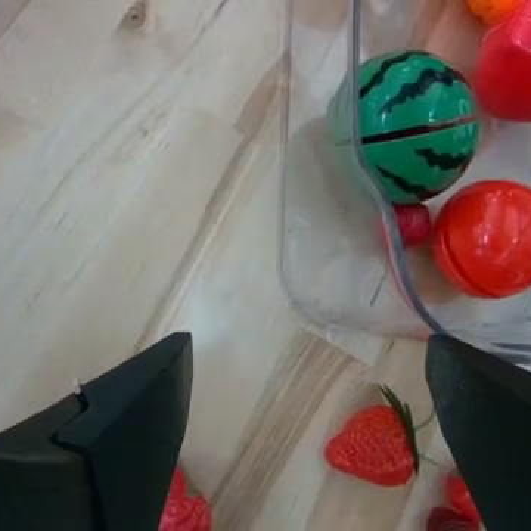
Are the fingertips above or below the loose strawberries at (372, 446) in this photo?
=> The fingertips appear above the loose strawberries at (372, 446) in the photo.
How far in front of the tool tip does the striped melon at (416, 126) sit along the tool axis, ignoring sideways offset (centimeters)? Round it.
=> 9 cm forward.
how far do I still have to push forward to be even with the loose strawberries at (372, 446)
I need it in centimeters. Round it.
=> Still 6 cm.
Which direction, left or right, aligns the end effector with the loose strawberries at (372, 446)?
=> That's right.
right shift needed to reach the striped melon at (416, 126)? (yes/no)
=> Yes
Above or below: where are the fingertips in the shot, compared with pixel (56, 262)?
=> In the shot, the fingertips are below pixel (56, 262).
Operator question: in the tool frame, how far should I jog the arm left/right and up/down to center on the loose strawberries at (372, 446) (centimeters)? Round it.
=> Move 3 cm right and 8 cm down.
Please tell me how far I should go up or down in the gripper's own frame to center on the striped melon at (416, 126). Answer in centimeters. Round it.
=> Shift 4 cm up.
